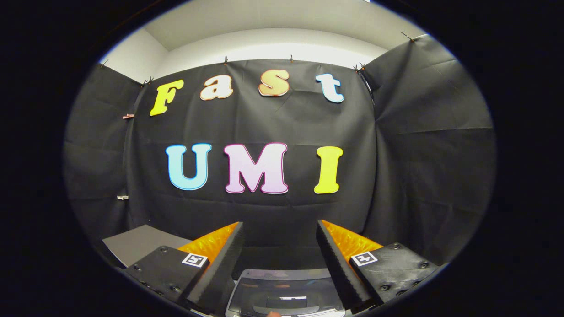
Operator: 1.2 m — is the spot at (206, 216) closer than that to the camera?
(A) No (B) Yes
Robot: (B)
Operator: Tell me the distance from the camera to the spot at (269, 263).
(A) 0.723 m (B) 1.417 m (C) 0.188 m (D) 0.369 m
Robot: (A)
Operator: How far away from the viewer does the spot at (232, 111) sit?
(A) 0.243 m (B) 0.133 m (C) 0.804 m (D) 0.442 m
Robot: (C)
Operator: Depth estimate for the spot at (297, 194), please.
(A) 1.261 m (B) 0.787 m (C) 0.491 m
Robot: (B)
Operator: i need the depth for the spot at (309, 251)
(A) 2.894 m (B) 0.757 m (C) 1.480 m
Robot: (B)
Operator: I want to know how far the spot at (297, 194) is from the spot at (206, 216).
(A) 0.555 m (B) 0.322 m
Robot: (A)
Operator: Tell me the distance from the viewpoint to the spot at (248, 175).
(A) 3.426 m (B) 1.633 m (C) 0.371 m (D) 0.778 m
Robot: (D)
